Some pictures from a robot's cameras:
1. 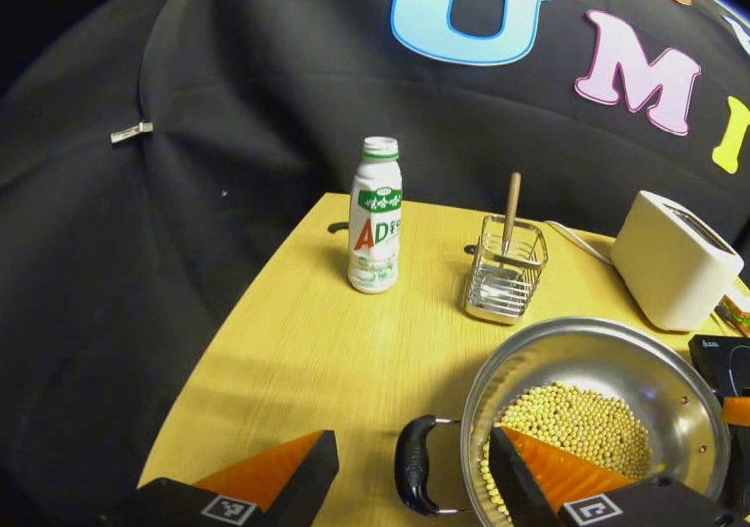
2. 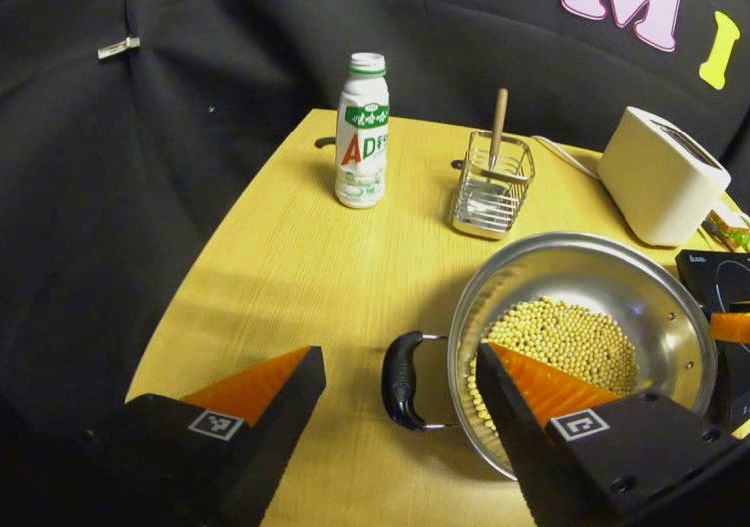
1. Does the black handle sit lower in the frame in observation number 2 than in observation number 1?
no
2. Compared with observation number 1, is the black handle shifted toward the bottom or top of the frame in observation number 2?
top
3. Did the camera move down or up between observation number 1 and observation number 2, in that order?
down
